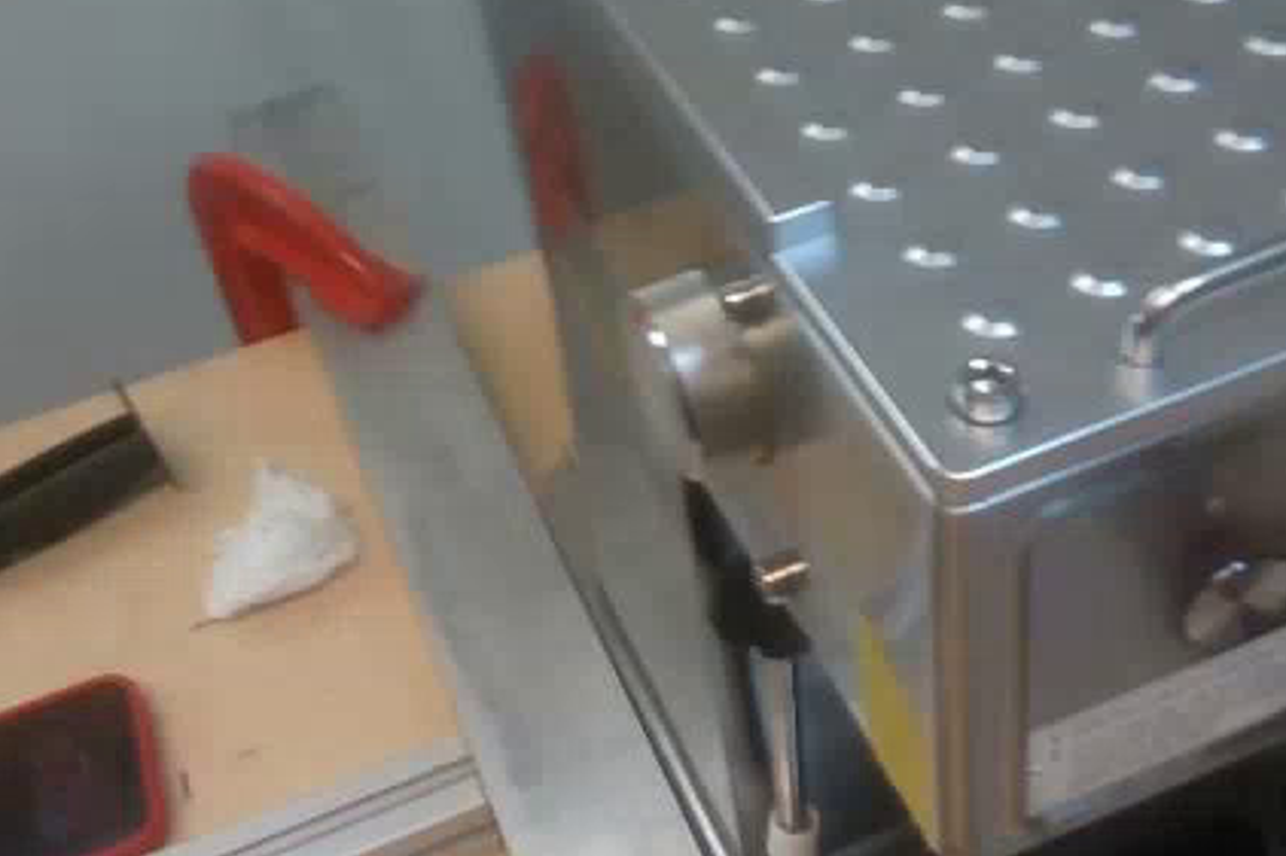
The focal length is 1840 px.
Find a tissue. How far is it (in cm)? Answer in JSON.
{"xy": [278, 537], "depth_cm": 66.1}
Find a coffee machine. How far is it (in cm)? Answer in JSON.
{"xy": [1043, 13], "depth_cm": 30.8}
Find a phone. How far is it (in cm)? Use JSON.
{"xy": [25, 790], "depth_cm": 61.2}
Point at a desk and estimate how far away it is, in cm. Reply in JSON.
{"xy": [312, 683], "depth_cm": 64.7}
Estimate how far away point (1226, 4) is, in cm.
30.3
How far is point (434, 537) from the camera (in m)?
0.621
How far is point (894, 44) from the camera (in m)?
0.308
